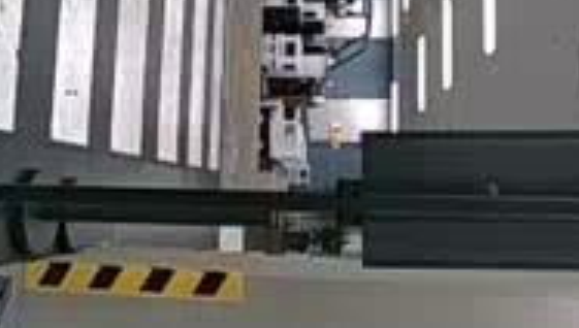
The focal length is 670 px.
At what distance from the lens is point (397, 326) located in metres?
2.336

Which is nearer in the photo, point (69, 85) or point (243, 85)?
point (69, 85)

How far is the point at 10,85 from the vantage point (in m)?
2.251

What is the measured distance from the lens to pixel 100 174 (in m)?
3.209

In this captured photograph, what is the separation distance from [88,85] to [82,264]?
91.1 cm

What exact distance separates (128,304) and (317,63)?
553.2 centimetres

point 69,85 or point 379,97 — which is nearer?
point 69,85

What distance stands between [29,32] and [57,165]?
1.908ft

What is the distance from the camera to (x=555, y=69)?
487.0cm

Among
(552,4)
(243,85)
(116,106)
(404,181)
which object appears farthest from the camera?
(243,85)

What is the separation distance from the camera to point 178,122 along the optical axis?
482.5cm

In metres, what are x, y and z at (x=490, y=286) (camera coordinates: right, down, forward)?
(0.684, 0.414, 2.401)

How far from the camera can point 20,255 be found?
2.401 m

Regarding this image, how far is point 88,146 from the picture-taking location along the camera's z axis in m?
3.026

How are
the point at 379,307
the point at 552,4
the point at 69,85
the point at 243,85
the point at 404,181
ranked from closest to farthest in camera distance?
the point at 404,181, the point at 379,307, the point at 69,85, the point at 552,4, the point at 243,85

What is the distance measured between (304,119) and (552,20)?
135.00 inches

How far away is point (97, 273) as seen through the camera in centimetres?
241.1

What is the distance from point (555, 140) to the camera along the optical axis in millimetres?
1718

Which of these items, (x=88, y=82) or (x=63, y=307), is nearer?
(x=63, y=307)

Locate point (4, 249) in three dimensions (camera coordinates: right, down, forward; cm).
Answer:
(-97.9, 29.2, 228.6)

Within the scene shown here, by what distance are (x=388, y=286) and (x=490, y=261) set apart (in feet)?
2.191

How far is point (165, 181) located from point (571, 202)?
331.9 centimetres

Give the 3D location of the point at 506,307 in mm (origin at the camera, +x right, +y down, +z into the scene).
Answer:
(709, 469, 2319)
